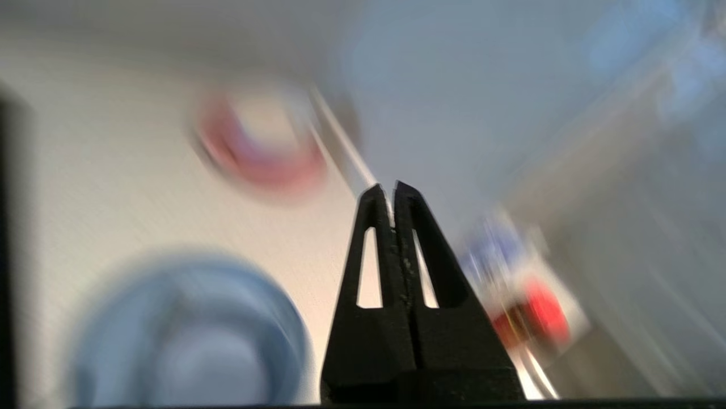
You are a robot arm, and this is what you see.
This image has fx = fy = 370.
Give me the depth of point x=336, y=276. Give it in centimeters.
Approx. 49.1 centimeters

